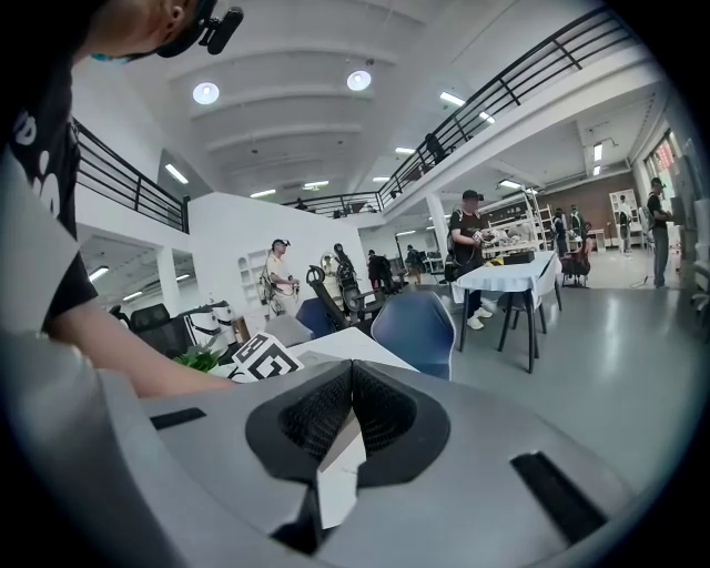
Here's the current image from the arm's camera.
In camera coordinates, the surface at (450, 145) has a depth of 264cm.
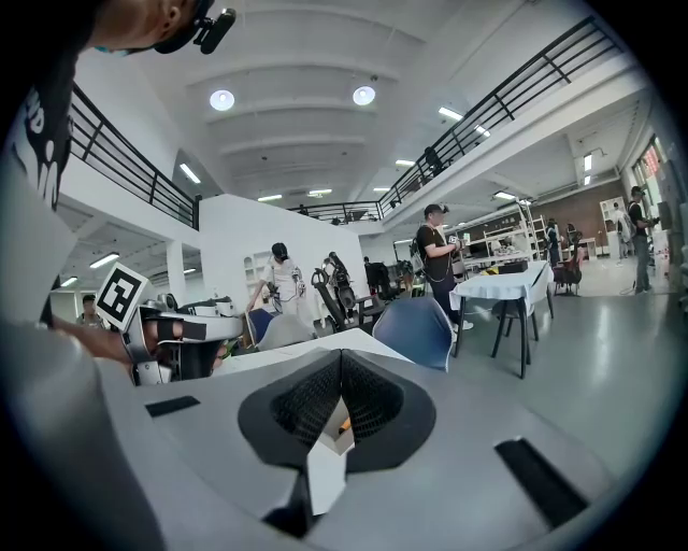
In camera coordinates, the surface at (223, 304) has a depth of 264cm.
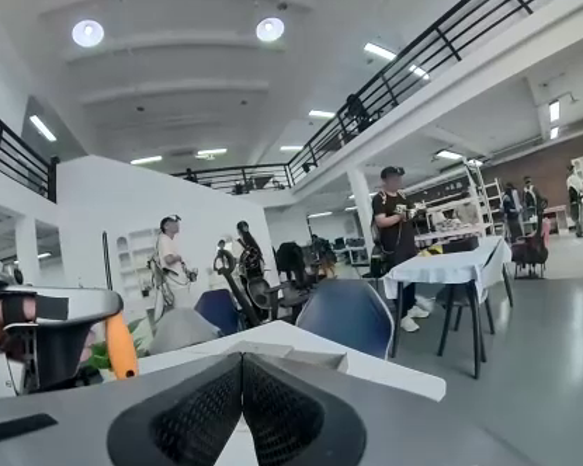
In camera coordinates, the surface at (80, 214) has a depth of 245cm.
